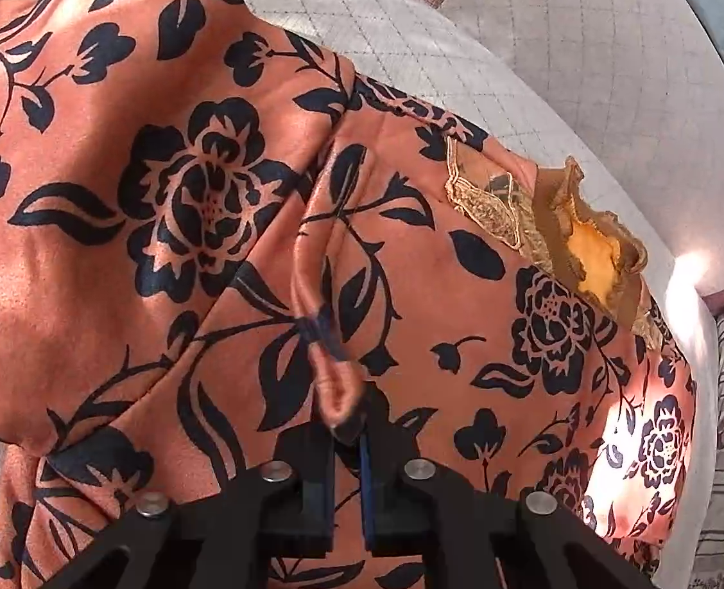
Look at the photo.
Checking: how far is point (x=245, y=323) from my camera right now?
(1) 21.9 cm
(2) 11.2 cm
2
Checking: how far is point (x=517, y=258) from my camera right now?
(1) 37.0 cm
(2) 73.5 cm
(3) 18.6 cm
3
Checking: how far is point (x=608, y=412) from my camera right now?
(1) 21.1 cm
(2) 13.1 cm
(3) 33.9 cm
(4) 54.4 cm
1
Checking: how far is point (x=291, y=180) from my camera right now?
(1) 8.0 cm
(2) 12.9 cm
2
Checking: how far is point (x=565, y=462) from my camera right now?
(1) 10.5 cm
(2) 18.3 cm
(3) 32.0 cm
2
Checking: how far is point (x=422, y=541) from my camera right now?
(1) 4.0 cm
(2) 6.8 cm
2
